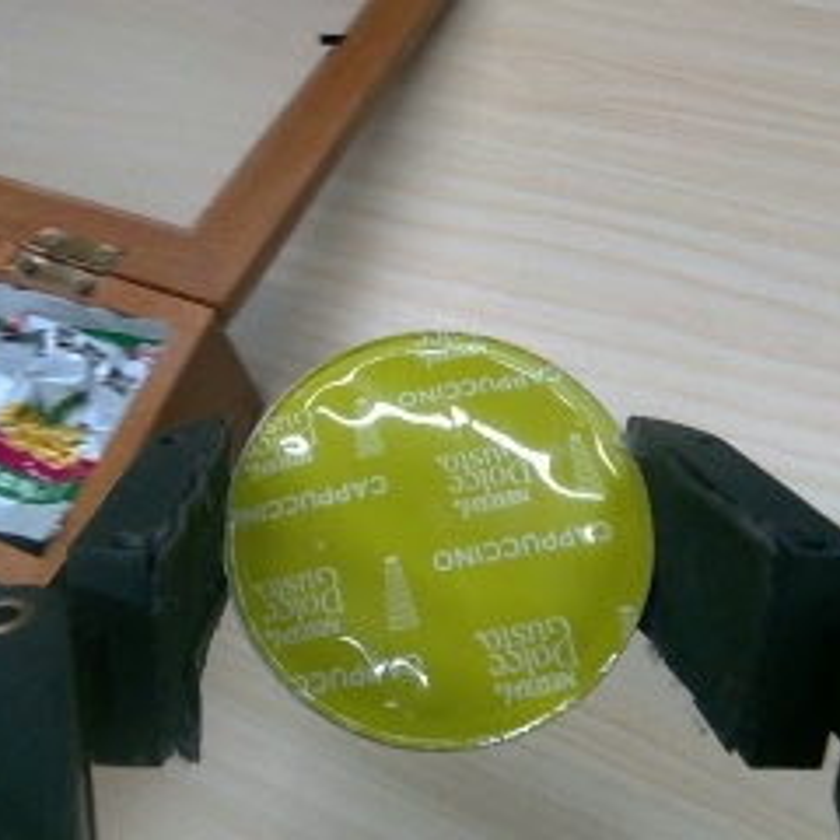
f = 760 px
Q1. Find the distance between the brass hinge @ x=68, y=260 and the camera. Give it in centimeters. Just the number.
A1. 17.9

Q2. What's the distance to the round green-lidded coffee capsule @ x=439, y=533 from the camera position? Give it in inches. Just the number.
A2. 3.4

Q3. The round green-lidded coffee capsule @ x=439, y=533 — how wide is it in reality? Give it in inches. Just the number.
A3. 1.9

